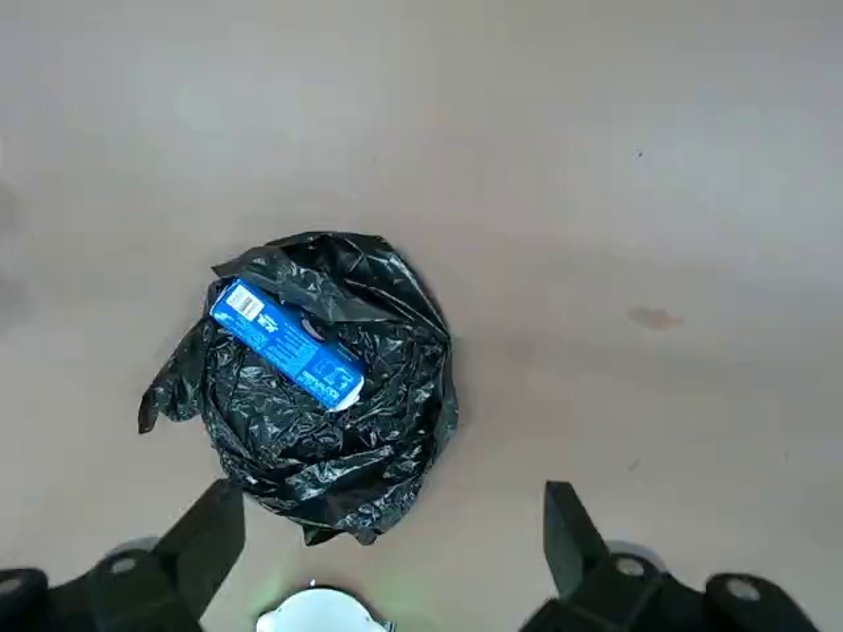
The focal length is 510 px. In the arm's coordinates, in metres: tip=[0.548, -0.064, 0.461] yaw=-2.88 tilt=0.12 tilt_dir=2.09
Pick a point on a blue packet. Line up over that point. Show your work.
Blue packet: at (277, 329)
Going straight down, the gripper lands at: (410, 274)
Error right in the image ≈ -0.146 m
Error up in the image ≈ -0.055 m
Image right, in the arm's axes = (cos(yaw), sin(yaw)) = (cos(-2.88), sin(-2.88)) = (-0.966, -0.259)
Image up, in the arm's axes = (-sin(yaw), cos(yaw)) = (0.259, -0.966)
Move = error right × image right + error up × image up = -0.146 × (-0.966, -0.259) + (-0.055) × (0.259, -0.966) = (0.127, 0.091) m
Goal = tip + move = (0.548, -0.064) + (0.127, 0.091) = (0.675, 0.027) m
Length of the move = √(0.127² + 0.091²) = 0.156 m
Lined up to begin with (within 0.02 m)? 0.156 ≥ 0.02, so no
